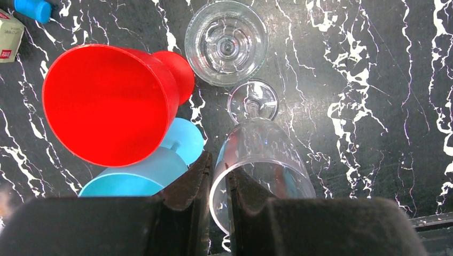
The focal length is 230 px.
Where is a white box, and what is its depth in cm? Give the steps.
Location: (12, 26)
Edge pixels: (12, 16), (12, 61)
Span in pixels = 61 - 16 = 45 px
True span: about 5.7 cm
Distance = focal length * true span / span in pixels = 230 * 5.7 / 45 = 29.1 cm
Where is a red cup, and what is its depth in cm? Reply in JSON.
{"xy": [117, 89], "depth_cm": 21.2}
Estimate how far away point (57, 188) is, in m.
0.367
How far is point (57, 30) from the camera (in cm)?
29.3
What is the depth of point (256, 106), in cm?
31.4
